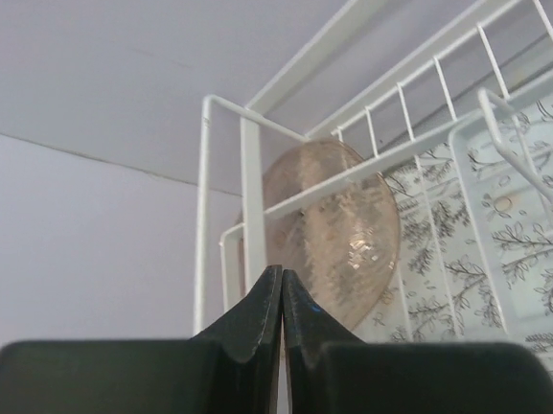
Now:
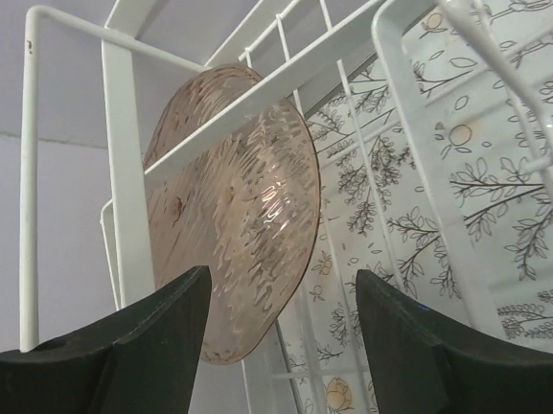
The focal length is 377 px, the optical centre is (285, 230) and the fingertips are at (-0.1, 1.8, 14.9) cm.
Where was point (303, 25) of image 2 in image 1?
[384, 113]
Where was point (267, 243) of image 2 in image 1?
[349, 277]
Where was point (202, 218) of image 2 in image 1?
[302, 250]
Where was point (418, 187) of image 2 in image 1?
[468, 240]
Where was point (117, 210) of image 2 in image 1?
[247, 238]
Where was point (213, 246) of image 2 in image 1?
[307, 273]
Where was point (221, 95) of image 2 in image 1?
[325, 162]
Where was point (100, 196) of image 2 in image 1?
[219, 225]
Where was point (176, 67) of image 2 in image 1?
[286, 137]
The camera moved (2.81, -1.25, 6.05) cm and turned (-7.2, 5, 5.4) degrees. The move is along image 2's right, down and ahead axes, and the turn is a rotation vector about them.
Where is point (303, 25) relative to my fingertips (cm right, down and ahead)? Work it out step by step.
Same point in image 1: (384, 113)
Lens distortion: small
Corrected for the turn = (384, 113) rotated by (7.2, -5, -5.4) degrees = (340, 54)
Shift in x = 340 - 303 = 37 px
Pixels from centre = 340 - 285 = 55 px
Depth = (focal length * move right - pixels from centre * move ahead) / shift = (377 * 2.81 - 55 * 6.05) / 37 = (1059.37 - 332.75) / 37 = 726.62 / 37 = 19.6 cm
Right of the camera = (x - centre x) * depth / focal length = (303 - 285) * 19.6 / 377 = 0.9 cm
Down from the camera = (y - centre y) * depth / focal length = (25 - 230) * 19.6 / 377 = -10.7 cm
Offset = (right, down, depth) - fingertips = (0.9, -10.7, 19.6) - (-0.1, 1.8, 14.9) = (1.0, -12.5, 4.7) cm
Between the fingers? no
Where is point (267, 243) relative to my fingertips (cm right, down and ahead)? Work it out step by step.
Same point in image 1: (349, 277)
Lens distortion: small
Corrected for the turn = (349, 277) rotated by (7.2, -5, -5.4) degrees = (317, 225)
Shift in x = 317 - 267 = 50 px
Pixels from centre = 317 - 285 = 32 px
Depth = (focal length * move right - pixels from centre * move ahead) / shift = (377 * 2.81 - 32 * 6.05) / 50 = (1059.37 - 193.6) / 50 = 865.77 / 50 = 17.3 cm
Right of the camera = (x - centre x) * depth / focal length = (267 - 285) * 17.3 / 377 = -0.8 cm
Down from the camera = (y - centre y) * depth / focal length = (243 - 230) * 17.3 / 377 = 0.6 cm
Offset = (right, down, depth) - fingertips = (-0.8, 0.6, 17.3) - (-0.1, 1.8, 14.9) = (-0.7, -1.2, 2.4) cm
Between the fingers? no
